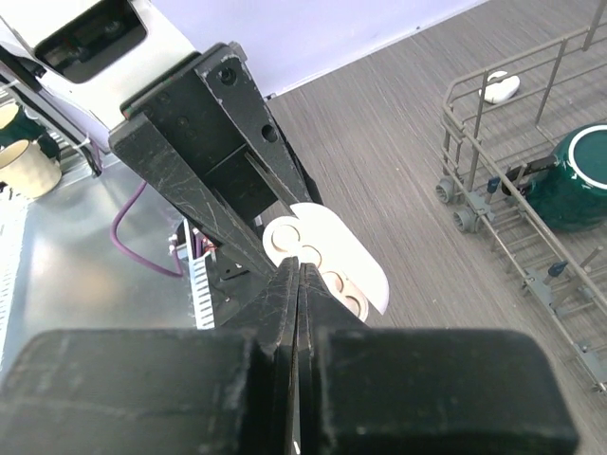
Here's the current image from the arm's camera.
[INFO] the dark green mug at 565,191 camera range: 14 inches
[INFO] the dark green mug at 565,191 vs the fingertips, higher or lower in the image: Higher
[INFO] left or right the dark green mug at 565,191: Right
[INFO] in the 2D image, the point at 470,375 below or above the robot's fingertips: Below
